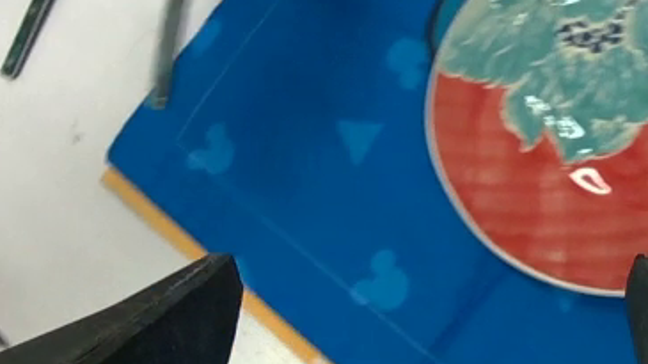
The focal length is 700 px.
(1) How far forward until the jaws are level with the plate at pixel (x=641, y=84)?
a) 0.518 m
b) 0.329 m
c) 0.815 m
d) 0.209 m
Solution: d
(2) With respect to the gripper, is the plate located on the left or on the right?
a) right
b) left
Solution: a
